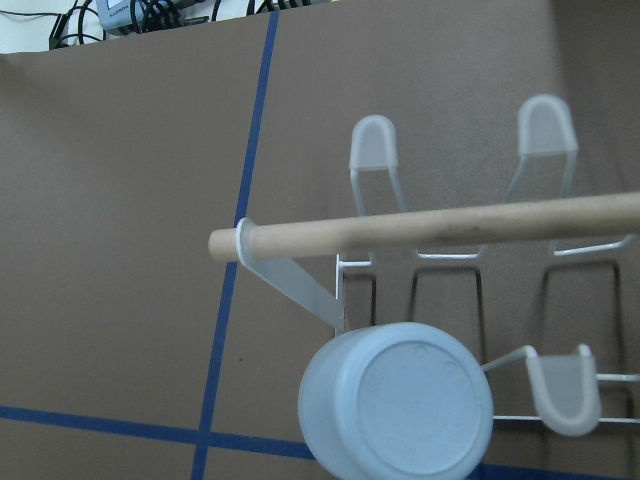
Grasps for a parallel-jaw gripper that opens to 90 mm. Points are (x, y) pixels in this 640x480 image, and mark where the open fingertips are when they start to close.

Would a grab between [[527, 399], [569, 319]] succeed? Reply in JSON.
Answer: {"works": false, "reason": "finger_hits_object"}

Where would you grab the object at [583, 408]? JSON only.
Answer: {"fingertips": [[491, 392], [613, 393]]}

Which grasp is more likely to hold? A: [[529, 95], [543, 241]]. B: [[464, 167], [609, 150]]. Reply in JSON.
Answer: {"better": "B", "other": "blocked"}

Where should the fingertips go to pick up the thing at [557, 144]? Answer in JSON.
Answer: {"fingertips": [[485, 170], [586, 157]]}

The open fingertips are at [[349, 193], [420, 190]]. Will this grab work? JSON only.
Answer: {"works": true}

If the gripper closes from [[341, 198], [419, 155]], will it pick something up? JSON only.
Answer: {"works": true}

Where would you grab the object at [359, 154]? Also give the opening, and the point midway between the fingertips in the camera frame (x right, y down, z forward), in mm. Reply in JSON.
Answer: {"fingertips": [[340, 183], [428, 174]], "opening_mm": 43, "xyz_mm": [30, -29, 224]}

